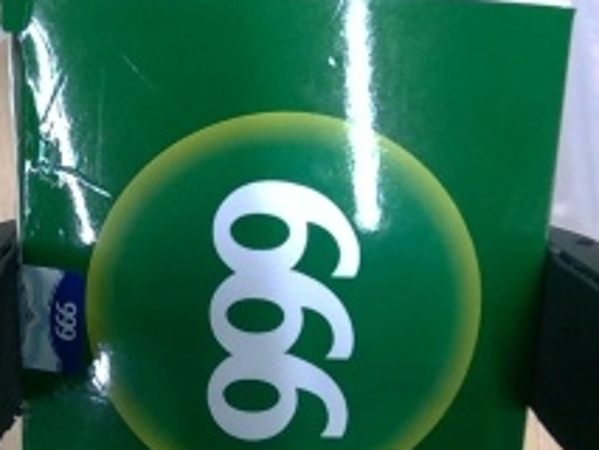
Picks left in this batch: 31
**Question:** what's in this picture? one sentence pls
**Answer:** A glossy green box with a yellow-green ring and large white digits printed on it fills most of the view, with dark gripper fingers at either side.

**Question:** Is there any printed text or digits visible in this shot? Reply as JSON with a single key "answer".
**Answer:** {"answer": "yes"}

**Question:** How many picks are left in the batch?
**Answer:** There are 31 picks left in the batch.

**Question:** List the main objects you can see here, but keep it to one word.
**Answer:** Box

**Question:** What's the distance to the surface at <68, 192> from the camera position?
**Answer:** approximately 8.0 centimetres

